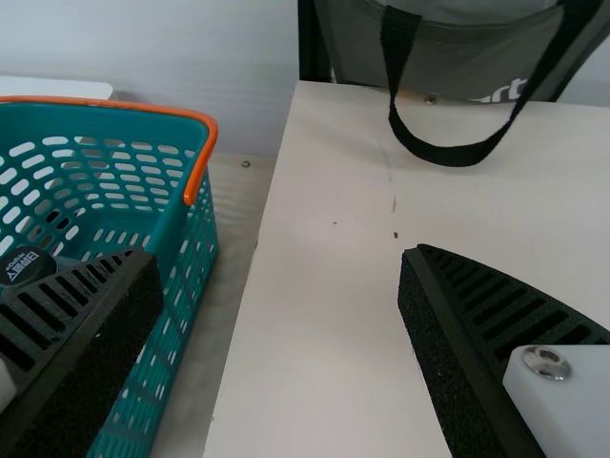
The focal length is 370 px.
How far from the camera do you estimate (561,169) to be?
0.40 meters

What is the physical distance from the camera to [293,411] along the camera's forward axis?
0.27 m

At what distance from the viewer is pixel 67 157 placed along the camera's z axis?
0.45 m

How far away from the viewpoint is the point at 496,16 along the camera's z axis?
504 millimetres

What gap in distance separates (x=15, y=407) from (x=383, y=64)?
0.43 m

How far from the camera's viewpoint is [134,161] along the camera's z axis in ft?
1.47

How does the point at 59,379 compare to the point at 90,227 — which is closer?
the point at 59,379

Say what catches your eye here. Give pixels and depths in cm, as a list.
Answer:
- basket (180, 230): 32.0 cm

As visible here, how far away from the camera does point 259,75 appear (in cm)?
68.8

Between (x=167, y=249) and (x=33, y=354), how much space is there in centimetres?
23.0

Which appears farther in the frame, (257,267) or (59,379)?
(257,267)

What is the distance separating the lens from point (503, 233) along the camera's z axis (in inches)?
13.82

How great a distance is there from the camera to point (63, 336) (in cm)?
7.8

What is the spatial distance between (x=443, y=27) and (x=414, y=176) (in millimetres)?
159

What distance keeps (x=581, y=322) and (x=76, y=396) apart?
0.344 feet

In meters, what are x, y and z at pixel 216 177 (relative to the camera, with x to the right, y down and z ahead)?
(-0.139, -0.071, 0.584)

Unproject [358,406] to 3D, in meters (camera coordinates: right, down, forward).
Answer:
(0.039, 0.133, 0.268)

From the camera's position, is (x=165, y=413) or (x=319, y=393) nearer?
(x=319, y=393)
